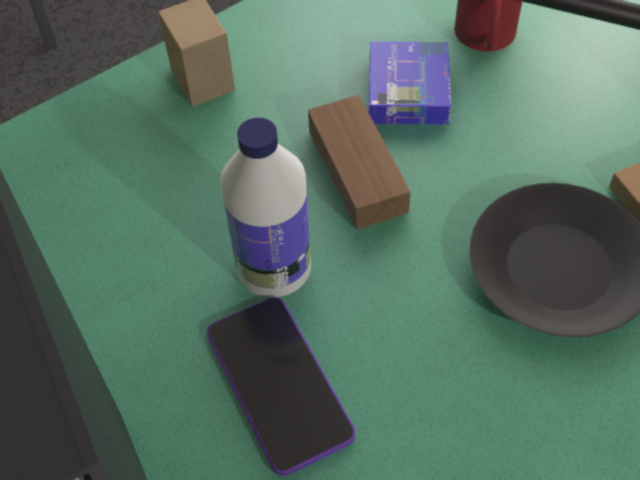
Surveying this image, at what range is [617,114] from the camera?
3.084 ft

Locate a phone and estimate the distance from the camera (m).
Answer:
(280, 386), 0.772 m

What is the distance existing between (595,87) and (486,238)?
0.777ft

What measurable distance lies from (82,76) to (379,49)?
1.376 m

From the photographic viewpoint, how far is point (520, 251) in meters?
0.846

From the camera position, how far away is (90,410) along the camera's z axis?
0.405m

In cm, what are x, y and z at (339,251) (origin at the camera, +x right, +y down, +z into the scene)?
(1.8, 1.0, 85.6)

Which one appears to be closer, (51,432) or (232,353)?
(51,432)

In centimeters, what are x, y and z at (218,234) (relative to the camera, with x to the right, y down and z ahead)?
(-9.4, -0.5, 87.1)

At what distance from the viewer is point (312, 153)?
92.3 centimetres

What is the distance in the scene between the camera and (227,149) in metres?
0.929

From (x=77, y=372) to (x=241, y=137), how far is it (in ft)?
1.009

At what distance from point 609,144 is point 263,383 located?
417 millimetres

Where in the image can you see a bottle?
[267,212]

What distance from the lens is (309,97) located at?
0.965m

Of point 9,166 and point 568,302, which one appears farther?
point 9,166

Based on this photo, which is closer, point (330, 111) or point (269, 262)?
point (269, 262)

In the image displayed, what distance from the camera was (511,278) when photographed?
0.830m

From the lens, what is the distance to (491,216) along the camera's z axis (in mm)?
851
